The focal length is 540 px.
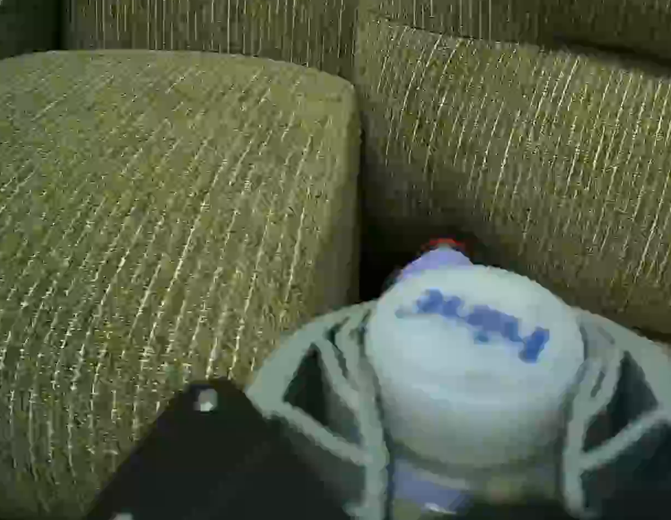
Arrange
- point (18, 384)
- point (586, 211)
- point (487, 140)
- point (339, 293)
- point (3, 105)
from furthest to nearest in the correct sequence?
point (487, 140)
point (586, 211)
point (3, 105)
point (339, 293)
point (18, 384)

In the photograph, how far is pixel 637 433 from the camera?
0.075 metres

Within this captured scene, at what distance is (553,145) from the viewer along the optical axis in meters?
0.375

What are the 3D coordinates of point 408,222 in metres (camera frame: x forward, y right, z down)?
(0.468, 0.059, -0.030)

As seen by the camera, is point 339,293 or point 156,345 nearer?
point 156,345

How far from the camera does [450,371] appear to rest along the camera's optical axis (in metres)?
0.085

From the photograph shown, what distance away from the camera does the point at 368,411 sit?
87 mm

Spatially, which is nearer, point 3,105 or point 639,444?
point 639,444

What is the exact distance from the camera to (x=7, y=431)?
0.670ft

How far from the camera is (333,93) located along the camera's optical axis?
402 millimetres

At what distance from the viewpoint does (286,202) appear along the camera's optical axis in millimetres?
281

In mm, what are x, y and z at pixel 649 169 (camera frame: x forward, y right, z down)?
(342, 221, -59)

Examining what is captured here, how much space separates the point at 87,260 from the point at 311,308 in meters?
0.095

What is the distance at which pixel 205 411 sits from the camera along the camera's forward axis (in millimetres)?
88

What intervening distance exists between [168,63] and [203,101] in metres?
0.082

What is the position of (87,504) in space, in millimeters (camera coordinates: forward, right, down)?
(212, -93, 91)

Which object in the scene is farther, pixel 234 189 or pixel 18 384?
pixel 234 189

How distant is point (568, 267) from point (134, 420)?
12.48 inches

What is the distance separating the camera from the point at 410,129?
0.420m

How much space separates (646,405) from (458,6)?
0.365 meters

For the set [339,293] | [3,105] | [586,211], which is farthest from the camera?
[586,211]

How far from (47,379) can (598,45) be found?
402 mm

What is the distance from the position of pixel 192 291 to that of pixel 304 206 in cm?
7.7
